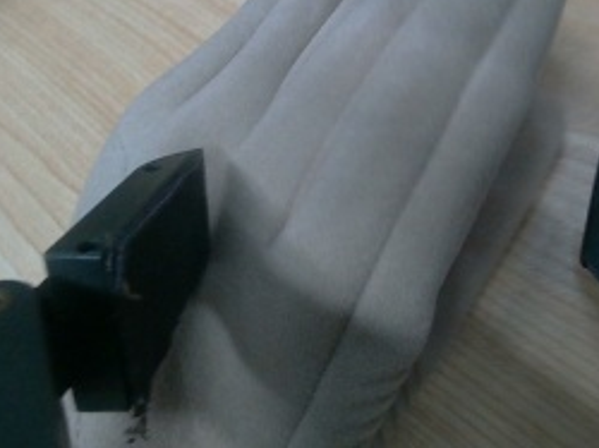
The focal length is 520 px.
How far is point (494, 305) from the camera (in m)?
0.109
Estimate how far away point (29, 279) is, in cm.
14.4
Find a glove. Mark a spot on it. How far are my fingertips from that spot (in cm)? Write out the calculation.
Where the fingertips would meet: pixel (385, 190), depth ≈ 11.2 cm
Glove: pixel (351, 99), depth ≈ 9.8 cm
Ahead = object depth - fingertip depth = 9.8 - 11.2 = -1.4 cm
Right of the fingertips ≈ -0.8 cm
Down from the fingertips ≈ -1.8 cm
Distance = sqrt(ahead^2 + right^2 + down^2) = sqrt((-1.4)^2 + (-0.8)^2 + (-1.8)^2) = 2.4 cm
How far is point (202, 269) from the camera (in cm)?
9.5
